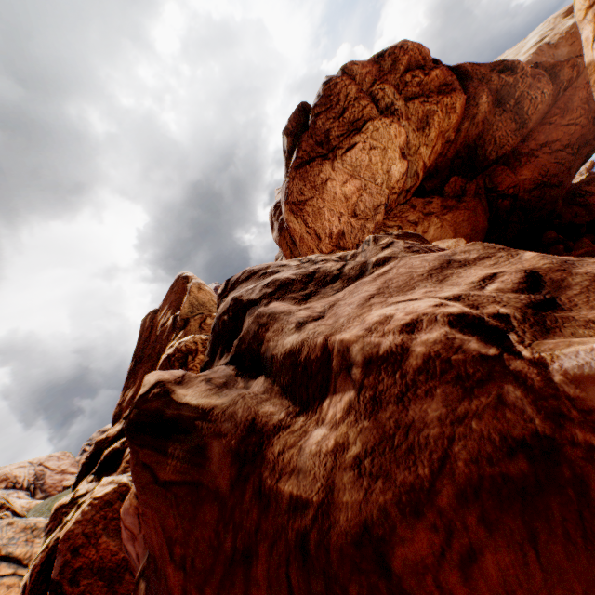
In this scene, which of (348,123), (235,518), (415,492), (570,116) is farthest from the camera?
(570,116)

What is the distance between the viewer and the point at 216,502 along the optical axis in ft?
19.6

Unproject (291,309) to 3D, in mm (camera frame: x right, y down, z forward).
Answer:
(-171, 328, 8406)

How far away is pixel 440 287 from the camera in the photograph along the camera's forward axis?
596 centimetres

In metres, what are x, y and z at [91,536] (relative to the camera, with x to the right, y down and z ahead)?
(-9.02, 10.49, 13.03)

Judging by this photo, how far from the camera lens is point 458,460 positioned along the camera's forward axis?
348cm

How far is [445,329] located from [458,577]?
286 cm

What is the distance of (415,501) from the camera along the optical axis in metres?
3.57

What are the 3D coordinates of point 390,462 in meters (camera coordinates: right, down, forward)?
(1.23, 2.19, 3.96)

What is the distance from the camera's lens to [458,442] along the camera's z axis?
11.7ft

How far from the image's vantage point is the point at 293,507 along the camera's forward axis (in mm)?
4715

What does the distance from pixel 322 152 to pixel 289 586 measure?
31.2 m

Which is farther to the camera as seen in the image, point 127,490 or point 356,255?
point 127,490

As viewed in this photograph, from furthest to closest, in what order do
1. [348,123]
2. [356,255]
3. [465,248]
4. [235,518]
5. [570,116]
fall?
1. [570,116]
2. [348,123]
3. [356,255]
4. [465,248]
5. [235,518]

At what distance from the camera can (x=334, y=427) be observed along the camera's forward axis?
4977 millimetres

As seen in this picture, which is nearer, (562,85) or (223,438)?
(223,438)

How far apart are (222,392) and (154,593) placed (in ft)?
13.6

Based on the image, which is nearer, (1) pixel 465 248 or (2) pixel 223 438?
(2) pixel 223 438

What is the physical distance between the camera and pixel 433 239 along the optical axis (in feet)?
106

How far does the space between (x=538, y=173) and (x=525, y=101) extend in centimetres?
793

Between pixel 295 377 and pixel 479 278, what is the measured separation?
419 cm

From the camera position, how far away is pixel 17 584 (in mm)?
24969

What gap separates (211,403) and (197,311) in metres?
18.5
